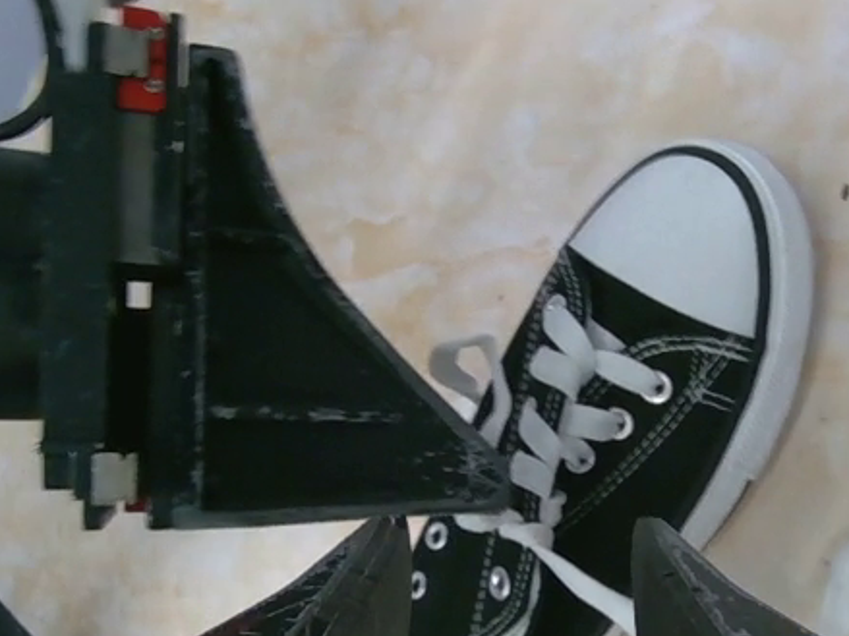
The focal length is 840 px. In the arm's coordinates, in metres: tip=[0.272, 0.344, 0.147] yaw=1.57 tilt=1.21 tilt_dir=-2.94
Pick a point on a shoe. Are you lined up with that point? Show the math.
Shoe: pixel (637, 399)
Spot straight below the gripper: (715, 598)
Offset right in the picture ~ -0.010 m
Offset up in the picture ~ 0.056 m
Picture right, in the arm's axes = (cos(yaw), sin(yaw)) = (cos(1.57), sin(1.57)) = (0.001, 1.000)
Picture up, in the arm's axes = (-sin(yaw), cos(yaw)) = (-1.000, 0.001)
Move = offset right * picture right + offset up * picture up = -0.010 * (0.001, 1.000) + 0.056 * (-1.000, 0.001) = (-0.056, -0.010) m
Target = tip + move = (0.272, 0.344) + (-0.056, -0.010) = (0.216, 0.334) m
Distance to move = sqrt((-0.056)**2 + (-0.010)**2) = 0.057 m
Lined up (within 0.02 m)? 0.057 >= 0.02, so no
